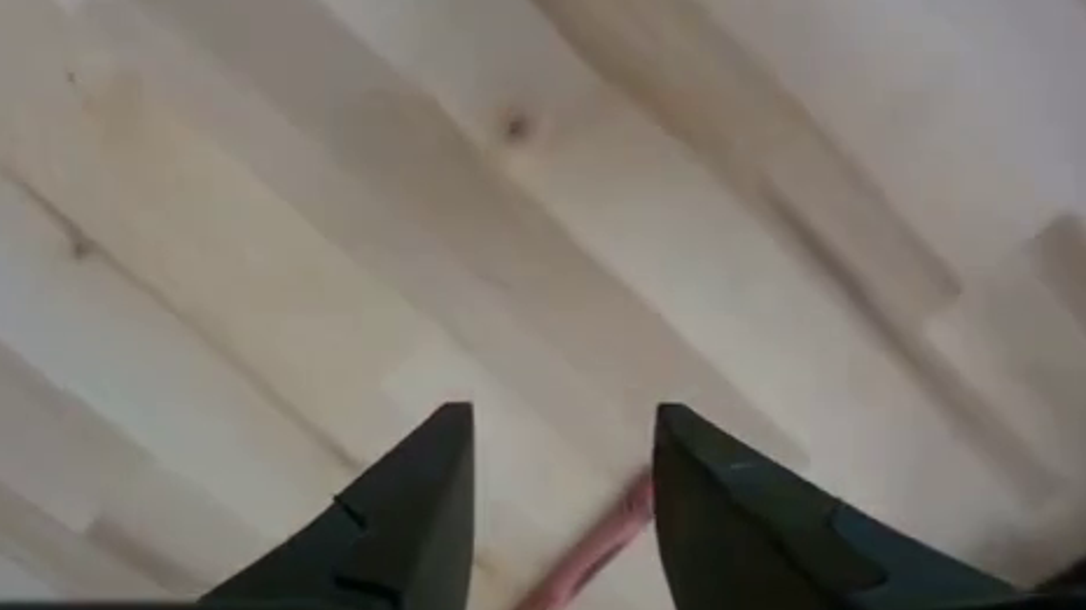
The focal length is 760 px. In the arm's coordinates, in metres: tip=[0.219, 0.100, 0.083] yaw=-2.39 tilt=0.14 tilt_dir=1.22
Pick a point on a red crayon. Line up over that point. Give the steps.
Red crayon: at (571, 583)
Going straight down, the gripper lands at: (596, 244)
Offset right in the image ≈ -0.002 m
Offset up in the image ≈ -0.106 m
Image right, in the arm's axes = (cos(yaw), sin(yaw)) = (cos(-2.39), sin(-2.39)) = (-0.731, -0.683)
Image up, in the arm's axes = (-sin(yaw), cos(yaw)) = (0.683, -0.731)
Move = offset right × image right + offset up × image up = -0.002 × (-0.731, -0.683) + (-0.106) × (0.683, -0.731) = (-0.071, 0.079) m
Goal = tip + move = (0.219, 0.100) + (-0.071, 0.079) = (0.148, 0.179) m
Distance to move = √((-0.071)² + 0.079²) = 0.106 m
Lined up already (within 0.02 m)? 0.106 ≥ 0.02, so no
